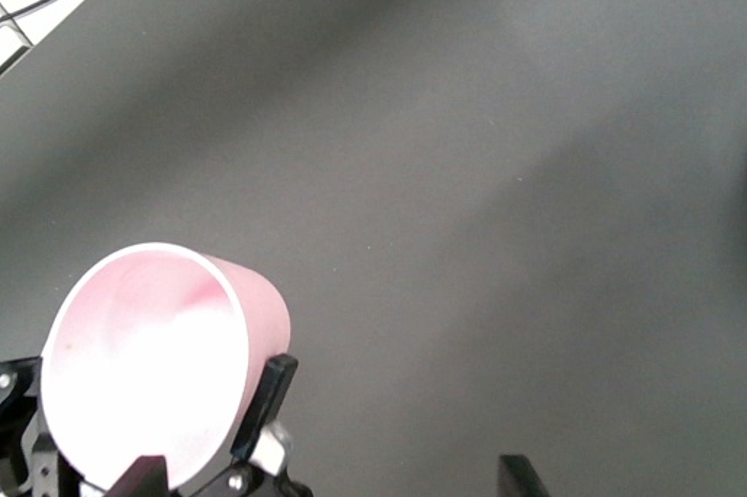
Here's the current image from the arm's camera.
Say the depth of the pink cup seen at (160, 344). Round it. 23cm.
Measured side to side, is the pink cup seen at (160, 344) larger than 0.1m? No.
